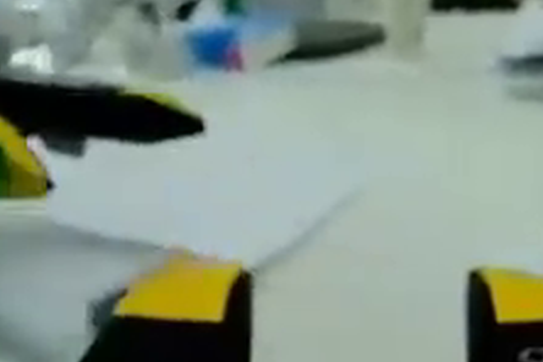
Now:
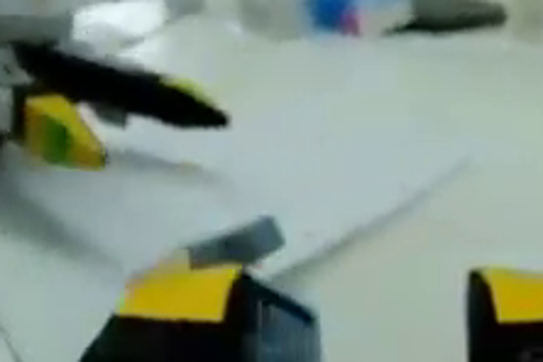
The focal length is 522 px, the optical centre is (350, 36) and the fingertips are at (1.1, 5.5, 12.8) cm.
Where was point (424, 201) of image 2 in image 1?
[323, 229]
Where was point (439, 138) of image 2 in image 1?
[333, 163]
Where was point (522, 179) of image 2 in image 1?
[418, 194]
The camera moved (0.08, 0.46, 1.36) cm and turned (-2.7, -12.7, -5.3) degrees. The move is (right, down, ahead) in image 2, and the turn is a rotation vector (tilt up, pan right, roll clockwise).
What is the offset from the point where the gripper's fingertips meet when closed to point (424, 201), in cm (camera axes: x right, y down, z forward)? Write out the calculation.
Same point in image 1: (323, 229)
Lens distortion: small
Corrected for the turn = (323, 229) rotated by (2.7, 12.7, 5.3) degrees = (422, 205)
Parallax in y = 205 - 201 = 4 px, too small to triangulate
Estimated depth ≈ 26.8 cm
Right of the camera ≈ 4.0 cm
Down from the camera ≈ 8.9 cm
From the fingertips = (right, down, depth) - fingertips = (4.0, 8.9, 26.8) - (1.1, 5.5, 12.8) = (2.9, 3.4, 14.0) cm
Would closing now pinch that exact spot? no
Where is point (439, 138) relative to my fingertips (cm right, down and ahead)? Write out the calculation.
Same point in image 1: (333, 163)
Lens distortion: small
Corrected for the turn = (333, 163) rotated by (2.7, 12.7, 5.3) degrees = (439, 142)
Parallax in y = 142 - 138 = 4 px, too small to triangulate
Estimated depth ≈ 35.8 cm
Right of the camera = (x - centre x) * depth / focal length = (439 - 350) * 35.8 / 522 = 6.1 cm
Down from the camera = (y - centre y) * depth / focal length = (138 - 36) * 35.8 / 522 = 7.0 cm
From the fingertips = (right, down, depth) - fingertips = (6.1, 7.0, 35.8) - (1.1, 5.5, 12.8) = (5.0, 1.5, 23.0) cm
Would closing now pinch that exact spot? no
